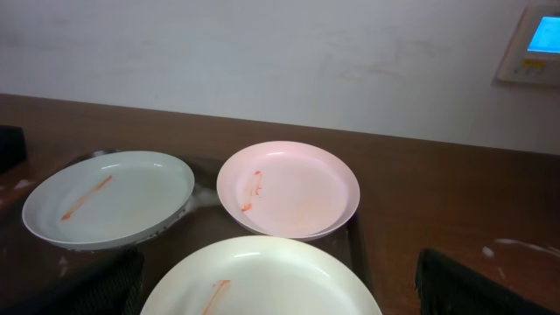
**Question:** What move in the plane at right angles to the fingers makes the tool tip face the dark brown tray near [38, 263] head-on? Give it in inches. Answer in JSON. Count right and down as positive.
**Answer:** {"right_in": -9.2, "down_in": 5.4}

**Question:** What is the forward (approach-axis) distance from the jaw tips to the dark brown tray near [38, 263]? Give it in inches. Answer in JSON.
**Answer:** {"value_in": 5.2}

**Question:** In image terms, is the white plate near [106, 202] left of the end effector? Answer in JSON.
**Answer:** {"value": true}

